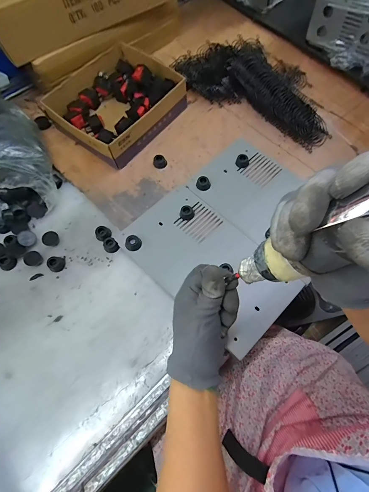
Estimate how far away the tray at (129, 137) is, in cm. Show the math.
Endpoints: (73, 140), (159, 60)
Physical span ≈ 22.1 cm
Span in pixels = √((159 - 73)² + (140 - 60)²) = 117 px
Focal length ≈ 270 px
Depth = focal length · physical span / span in pixels = 270 · 22.1 / 117 = 51.0 cm
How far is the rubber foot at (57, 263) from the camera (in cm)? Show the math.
Endpoints: (46, 264), (65, 264)
Physical span ≈ 3.1 cm
Span in pixels = 65 - 46 = 19 px
Depth = focal length · physical span / span in pixels = 270 · 3.1 / 19 = 44.1 cm
